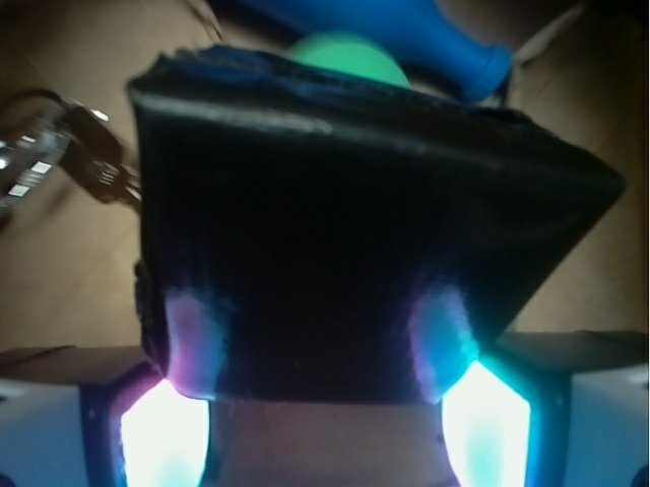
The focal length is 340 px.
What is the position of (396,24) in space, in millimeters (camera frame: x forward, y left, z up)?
(96, -26, 67)

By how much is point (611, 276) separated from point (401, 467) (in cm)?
10.1

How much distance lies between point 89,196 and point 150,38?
0.192 feet

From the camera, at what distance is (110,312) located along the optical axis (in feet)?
0.348

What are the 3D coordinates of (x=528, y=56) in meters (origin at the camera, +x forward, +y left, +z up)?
(0.111, -0.078, 0.069)

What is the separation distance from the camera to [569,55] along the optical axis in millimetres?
114

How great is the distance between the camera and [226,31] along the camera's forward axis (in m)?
0.112

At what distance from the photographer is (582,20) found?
0.113 m

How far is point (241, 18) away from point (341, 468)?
6.18 inches

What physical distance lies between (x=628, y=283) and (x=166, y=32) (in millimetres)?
189

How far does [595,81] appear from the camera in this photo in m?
0.114

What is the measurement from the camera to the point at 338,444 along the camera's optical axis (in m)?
0.108

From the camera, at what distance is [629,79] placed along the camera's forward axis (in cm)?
11.2

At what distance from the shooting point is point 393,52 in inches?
4.07

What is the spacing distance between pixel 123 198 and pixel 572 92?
163 millimetres

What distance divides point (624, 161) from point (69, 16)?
0.696 ft

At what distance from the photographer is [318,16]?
9.7 cm

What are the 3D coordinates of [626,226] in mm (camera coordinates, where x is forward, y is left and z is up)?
(113, -117, 8)
